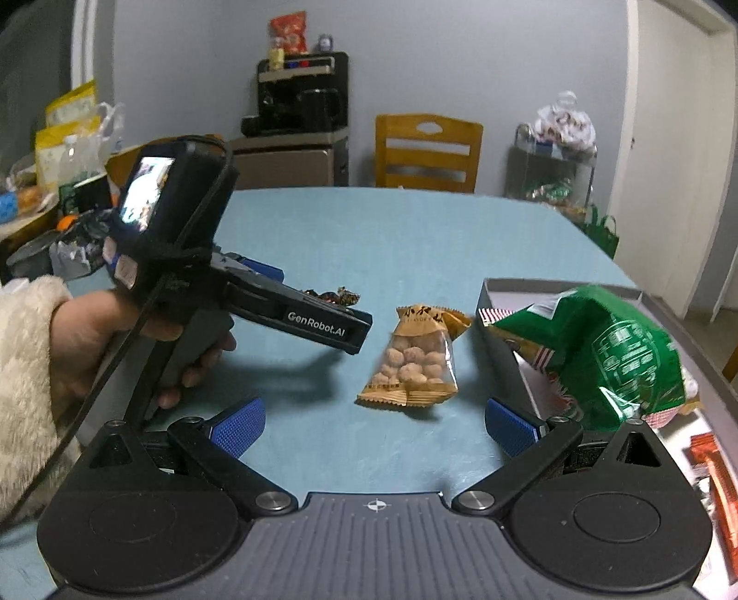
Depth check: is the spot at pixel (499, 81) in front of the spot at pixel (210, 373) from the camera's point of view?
No
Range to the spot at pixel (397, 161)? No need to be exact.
Its depth is about 127cm.
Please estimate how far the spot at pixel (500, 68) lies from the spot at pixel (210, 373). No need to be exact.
Looks like 156cm.
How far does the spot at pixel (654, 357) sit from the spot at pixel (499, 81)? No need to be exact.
~150cm
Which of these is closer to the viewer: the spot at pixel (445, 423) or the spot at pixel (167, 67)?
That's the spot at pixel (445, 423).
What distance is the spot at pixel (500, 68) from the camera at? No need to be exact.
That's 112cm.
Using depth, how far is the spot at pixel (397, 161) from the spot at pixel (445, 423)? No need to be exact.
The distance is about 126cm.
